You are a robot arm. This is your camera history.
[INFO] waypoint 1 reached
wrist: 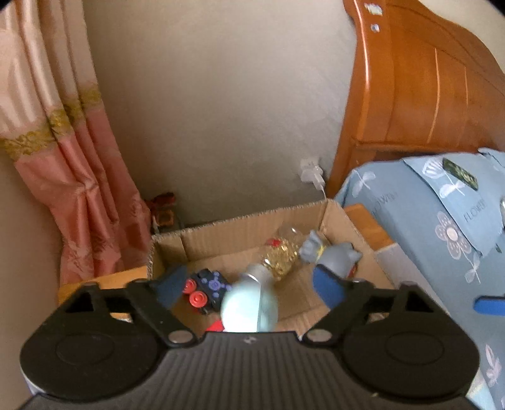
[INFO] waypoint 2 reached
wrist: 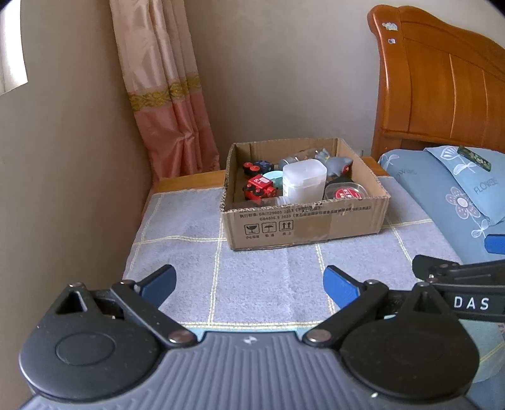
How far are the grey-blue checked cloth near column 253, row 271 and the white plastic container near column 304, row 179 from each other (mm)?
151 mm
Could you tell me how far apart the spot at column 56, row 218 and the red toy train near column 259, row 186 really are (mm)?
454 mm
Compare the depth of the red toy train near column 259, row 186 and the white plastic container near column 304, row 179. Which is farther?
the red toy train
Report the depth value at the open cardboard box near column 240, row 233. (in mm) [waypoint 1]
305 mm
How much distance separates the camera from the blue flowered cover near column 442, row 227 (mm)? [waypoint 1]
504 mm
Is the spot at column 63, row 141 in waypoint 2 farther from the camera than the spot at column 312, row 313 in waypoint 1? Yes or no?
yes
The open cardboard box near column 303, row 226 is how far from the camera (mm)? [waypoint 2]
330 mm
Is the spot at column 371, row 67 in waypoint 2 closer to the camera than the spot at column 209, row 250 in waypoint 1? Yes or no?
no
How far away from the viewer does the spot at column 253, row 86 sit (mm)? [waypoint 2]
881 mm
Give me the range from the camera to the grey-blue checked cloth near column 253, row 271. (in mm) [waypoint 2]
328 mm
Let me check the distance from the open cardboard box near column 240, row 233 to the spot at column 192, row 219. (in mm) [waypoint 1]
707 mm
